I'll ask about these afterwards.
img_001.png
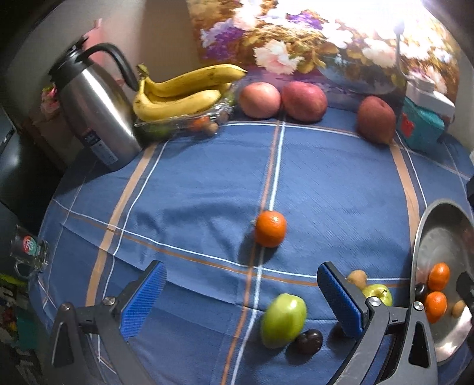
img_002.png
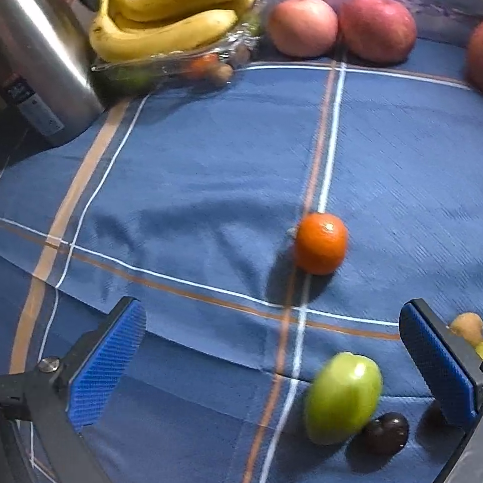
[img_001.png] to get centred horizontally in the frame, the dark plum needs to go left.
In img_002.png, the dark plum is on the right.
